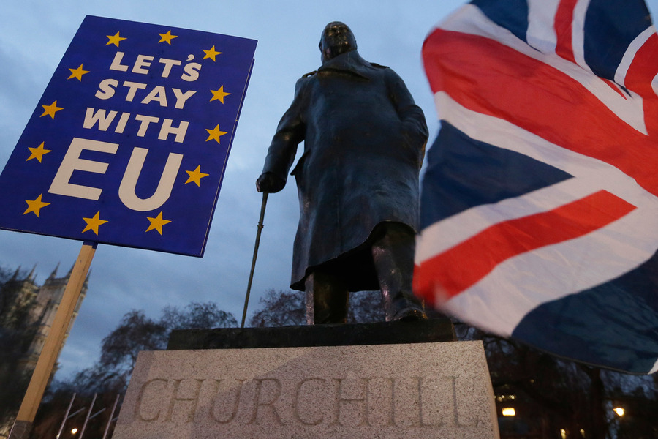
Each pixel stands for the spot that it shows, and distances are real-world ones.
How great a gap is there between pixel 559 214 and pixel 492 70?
110 cm

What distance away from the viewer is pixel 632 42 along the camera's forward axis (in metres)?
2.96

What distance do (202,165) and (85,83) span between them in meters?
1.80

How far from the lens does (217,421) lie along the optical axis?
235 centimetres

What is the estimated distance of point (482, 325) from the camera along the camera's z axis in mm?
2256

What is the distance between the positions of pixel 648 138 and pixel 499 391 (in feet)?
65.7

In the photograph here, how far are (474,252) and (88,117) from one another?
4.40 metres

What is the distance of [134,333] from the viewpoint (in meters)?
30.2

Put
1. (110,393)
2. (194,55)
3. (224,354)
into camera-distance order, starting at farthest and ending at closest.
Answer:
(110,393)
(194,55)
(224,354)

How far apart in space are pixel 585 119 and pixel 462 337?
16.1 metres

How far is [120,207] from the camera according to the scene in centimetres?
459

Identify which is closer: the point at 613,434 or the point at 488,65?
the point at 488,65

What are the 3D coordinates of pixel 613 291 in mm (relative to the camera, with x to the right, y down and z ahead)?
(1359, 345, 2346)

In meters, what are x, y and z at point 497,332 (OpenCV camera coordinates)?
(0.76, 0.51, 2.22)

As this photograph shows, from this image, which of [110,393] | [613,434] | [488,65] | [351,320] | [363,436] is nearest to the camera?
[363,436]

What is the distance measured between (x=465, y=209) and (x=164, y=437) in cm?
186

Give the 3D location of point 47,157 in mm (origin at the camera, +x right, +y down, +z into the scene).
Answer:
(-2780, -609, 4836)

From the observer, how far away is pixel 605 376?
19.4m

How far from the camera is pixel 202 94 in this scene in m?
5.54

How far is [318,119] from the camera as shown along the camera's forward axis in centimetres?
375

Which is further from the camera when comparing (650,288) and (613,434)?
(613,434)

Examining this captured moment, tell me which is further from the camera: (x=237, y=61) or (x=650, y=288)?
(x=237, y=61)

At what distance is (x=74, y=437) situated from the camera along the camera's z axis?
38312mm
